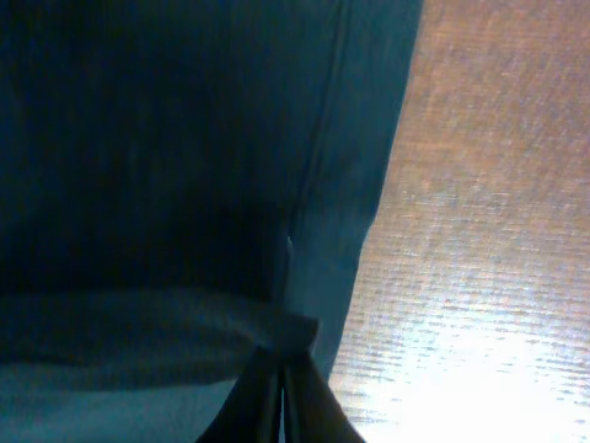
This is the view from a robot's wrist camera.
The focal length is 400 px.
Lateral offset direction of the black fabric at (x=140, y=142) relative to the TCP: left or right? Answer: left
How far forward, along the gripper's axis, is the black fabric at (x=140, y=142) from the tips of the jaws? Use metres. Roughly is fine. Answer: 0.05
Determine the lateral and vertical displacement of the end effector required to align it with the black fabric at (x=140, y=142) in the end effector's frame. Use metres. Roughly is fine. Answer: 0.04 left, 0.04 up
